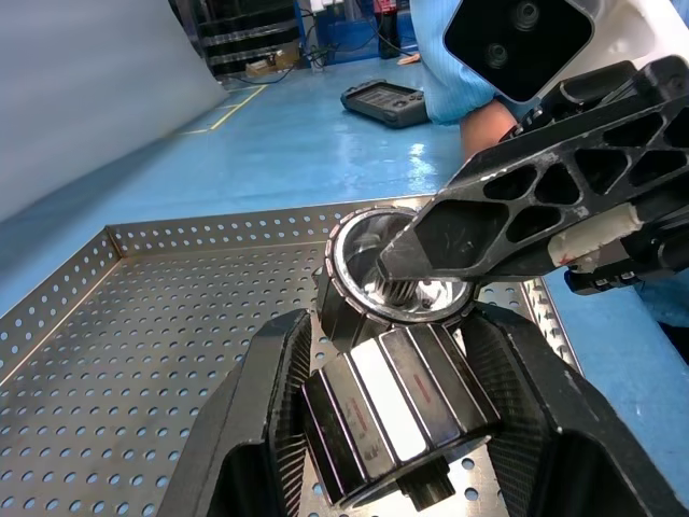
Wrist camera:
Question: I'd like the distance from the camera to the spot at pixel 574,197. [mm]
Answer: Depth: 81 millimeters.

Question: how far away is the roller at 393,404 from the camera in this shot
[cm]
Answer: 7.5 centimeters.

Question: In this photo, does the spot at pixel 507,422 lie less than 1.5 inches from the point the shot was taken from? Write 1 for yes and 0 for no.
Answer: 0

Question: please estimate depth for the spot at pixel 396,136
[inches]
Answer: Roughly 23.8 inches.

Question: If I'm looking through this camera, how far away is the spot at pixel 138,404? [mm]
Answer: Roughly 271 millimeters from the viewpoint.

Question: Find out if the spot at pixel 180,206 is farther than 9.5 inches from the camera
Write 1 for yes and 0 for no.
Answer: 1

